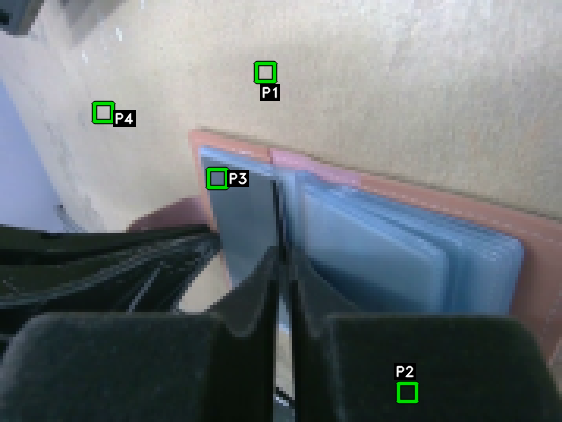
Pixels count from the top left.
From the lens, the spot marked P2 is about 3.0 centimeters away.
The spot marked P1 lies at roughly 12.2 centimeters from the camera.
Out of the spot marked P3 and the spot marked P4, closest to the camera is the spot marked P3.
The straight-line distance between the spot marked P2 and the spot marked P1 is 11.5 centimeters.
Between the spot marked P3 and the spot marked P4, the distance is 15.5 centimeters.
